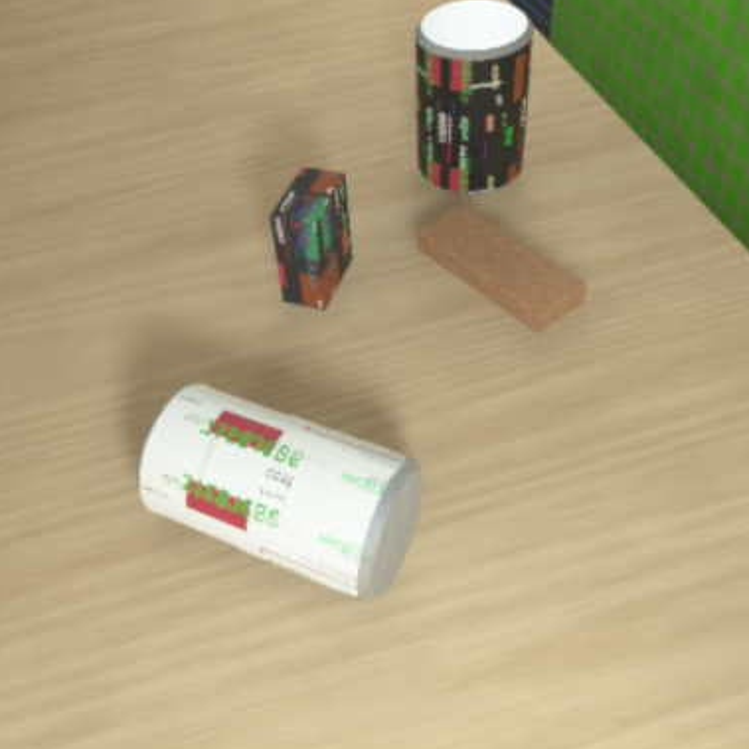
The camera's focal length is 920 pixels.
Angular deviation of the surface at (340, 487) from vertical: 76 deg
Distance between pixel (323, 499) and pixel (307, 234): 18.1cm
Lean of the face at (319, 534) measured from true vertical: 37 deg
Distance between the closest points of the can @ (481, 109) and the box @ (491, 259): 2.6cm
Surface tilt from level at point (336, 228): 90 deg
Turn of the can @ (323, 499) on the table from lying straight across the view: 25 deg
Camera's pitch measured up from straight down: 42 deg
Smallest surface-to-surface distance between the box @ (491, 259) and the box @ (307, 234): 4.2cm
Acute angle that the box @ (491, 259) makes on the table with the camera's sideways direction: 50 deg
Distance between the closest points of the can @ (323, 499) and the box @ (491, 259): 14.0cm
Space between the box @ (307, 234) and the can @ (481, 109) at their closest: 8.9cm
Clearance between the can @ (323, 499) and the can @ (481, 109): 24.3cm
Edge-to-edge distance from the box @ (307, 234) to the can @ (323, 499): 10.9cm
